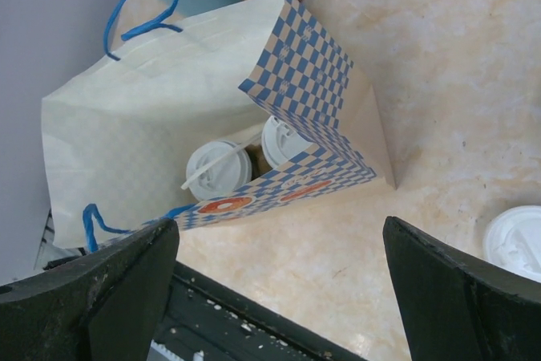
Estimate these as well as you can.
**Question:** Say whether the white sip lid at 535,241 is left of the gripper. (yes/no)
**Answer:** no

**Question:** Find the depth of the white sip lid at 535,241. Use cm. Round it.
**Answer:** approx. 36 centimetres

